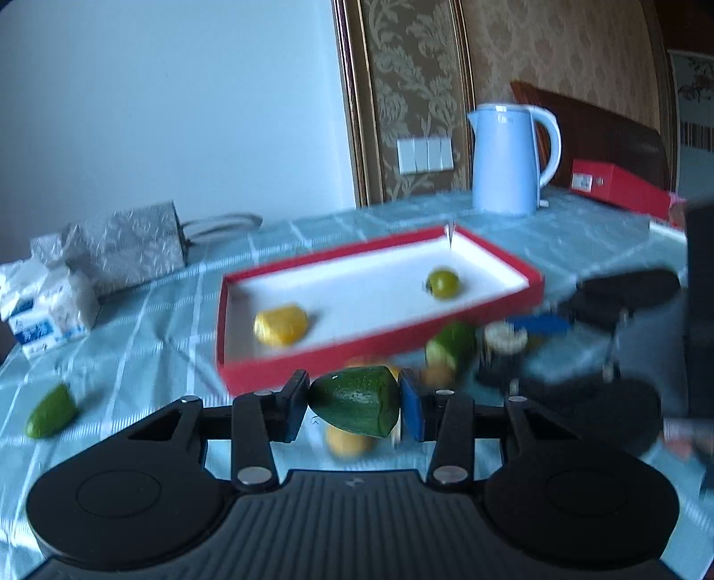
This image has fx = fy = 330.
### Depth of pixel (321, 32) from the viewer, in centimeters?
64.6 cm.

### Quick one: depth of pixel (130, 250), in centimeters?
46.1 cm.

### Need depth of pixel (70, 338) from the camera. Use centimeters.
33.7 cm.

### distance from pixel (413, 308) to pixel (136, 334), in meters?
0.327 m.

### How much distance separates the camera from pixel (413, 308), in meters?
0.339 m.

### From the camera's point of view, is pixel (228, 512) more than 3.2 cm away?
Yes.

